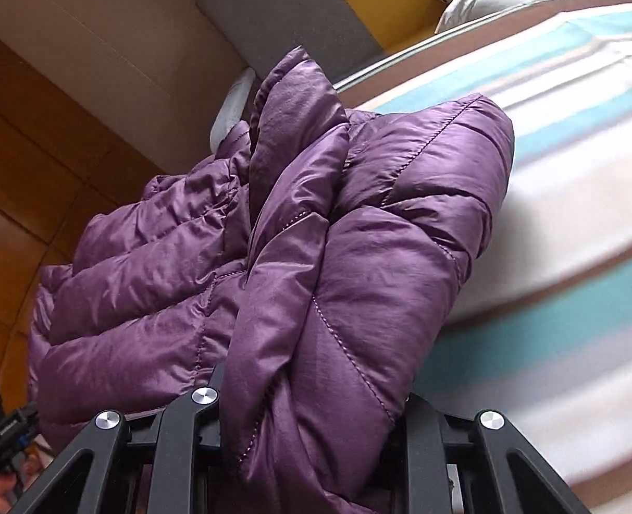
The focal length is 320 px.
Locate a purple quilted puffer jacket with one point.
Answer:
(175, 273)

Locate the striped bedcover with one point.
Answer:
(610, 169)

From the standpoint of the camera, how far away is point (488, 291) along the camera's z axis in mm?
125

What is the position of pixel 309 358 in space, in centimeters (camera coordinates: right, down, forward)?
(-0.2, 2.7, 8.3)

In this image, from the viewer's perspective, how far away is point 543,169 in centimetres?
13.4

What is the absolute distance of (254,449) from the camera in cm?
7.2

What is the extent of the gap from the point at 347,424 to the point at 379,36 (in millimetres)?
970

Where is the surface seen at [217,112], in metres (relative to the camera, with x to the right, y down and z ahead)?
(-0.455, -0.674, 1.349)

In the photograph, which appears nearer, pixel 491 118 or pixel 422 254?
pixel 422 254

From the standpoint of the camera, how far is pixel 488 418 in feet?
0.223

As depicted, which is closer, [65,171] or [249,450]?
[249,450]

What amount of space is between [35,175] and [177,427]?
1.514 m

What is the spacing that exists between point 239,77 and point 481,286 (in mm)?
953

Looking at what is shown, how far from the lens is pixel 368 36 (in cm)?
75.7

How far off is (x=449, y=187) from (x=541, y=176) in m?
0.088

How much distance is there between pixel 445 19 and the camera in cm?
43.5

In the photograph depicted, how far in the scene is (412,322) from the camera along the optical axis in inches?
3.13

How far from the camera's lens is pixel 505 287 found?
12.0 centimetres

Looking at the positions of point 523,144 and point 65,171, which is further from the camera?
point 65,171
